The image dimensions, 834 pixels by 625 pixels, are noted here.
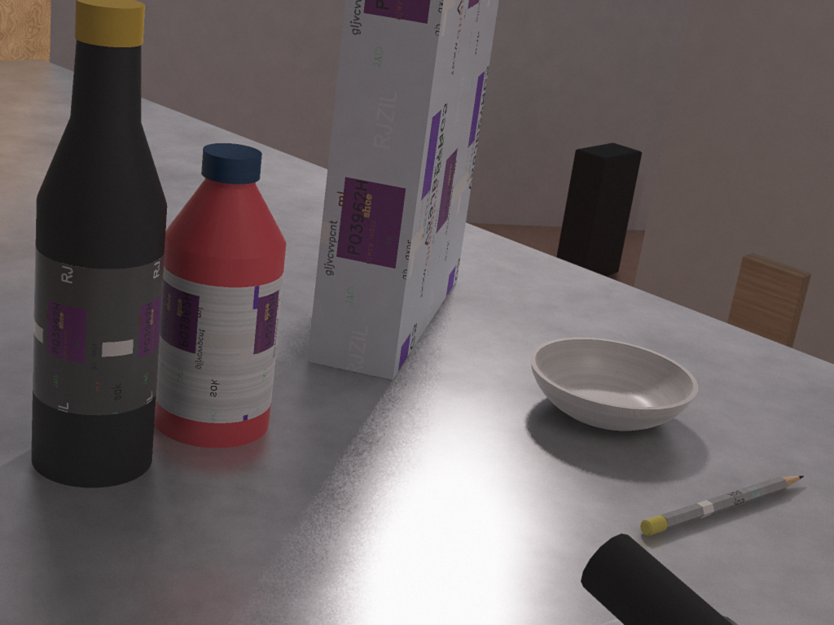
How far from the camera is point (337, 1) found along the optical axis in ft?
12.216

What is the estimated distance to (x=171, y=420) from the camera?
0.682 m

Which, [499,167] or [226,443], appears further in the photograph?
[499,167]

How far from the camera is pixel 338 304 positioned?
0.781 m

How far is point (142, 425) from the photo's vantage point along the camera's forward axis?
2.080 feet

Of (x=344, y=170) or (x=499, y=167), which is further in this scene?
(x=499, y=167)

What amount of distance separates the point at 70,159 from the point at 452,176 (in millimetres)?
330

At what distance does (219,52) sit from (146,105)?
95.14 inches

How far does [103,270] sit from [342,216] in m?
0.204

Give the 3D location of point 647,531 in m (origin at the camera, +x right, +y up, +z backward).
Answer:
(0.117, -0.112, -0.652)

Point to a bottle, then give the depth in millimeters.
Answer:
(98, 267), 586 millimeters

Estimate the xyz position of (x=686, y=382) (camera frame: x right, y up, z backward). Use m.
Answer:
(0.165, -0.043, -0.784)

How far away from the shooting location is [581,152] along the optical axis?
360.3 cm

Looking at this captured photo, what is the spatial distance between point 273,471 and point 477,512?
108 mm

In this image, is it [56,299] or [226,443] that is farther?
[226,443]

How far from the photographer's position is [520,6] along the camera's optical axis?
12.695ft

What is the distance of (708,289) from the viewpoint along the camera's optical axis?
290.3cm

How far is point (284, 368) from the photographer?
30.98 inches
